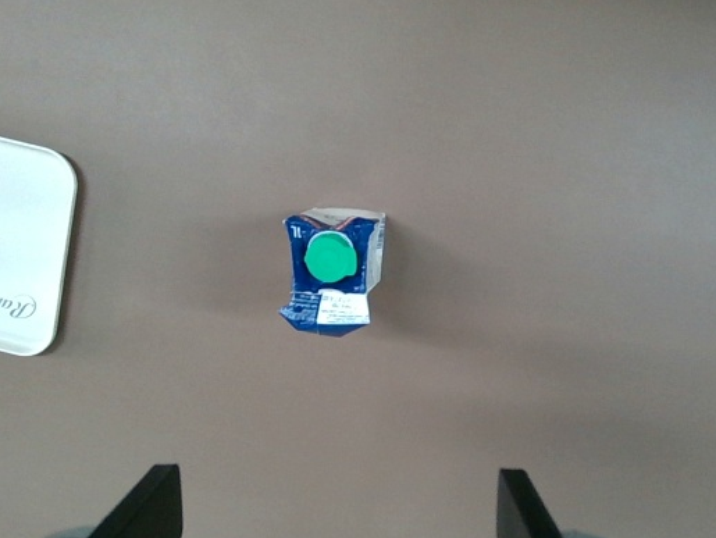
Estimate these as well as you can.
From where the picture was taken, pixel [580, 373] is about 55 centimetres away.
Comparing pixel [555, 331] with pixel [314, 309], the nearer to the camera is pixel [314, 309].
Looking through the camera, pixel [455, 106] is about 53 centimetres away.
